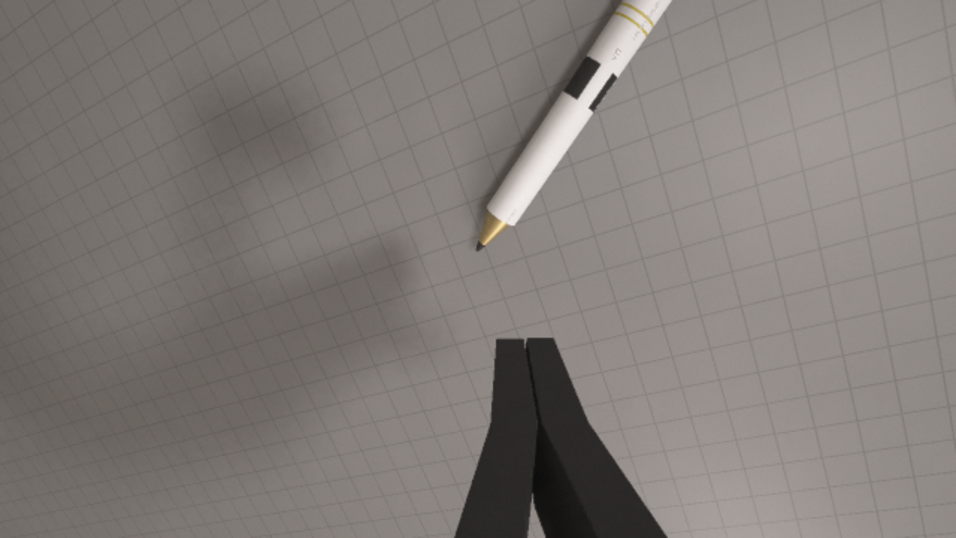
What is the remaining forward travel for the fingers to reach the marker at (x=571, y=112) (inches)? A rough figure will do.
4
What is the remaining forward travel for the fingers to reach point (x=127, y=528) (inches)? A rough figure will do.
5
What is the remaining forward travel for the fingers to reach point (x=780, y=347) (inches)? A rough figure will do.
3
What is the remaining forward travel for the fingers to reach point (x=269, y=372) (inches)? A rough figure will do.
5
